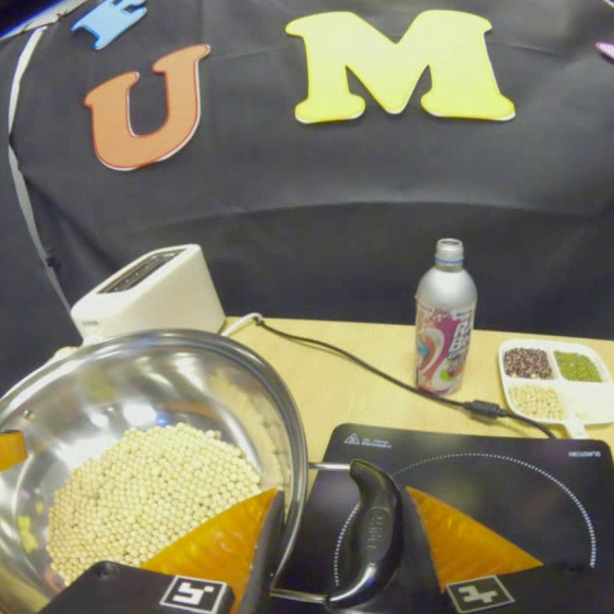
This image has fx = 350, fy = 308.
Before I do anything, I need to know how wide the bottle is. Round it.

6 cm

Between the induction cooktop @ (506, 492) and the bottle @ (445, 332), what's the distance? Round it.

19 cm

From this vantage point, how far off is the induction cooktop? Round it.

23 cm

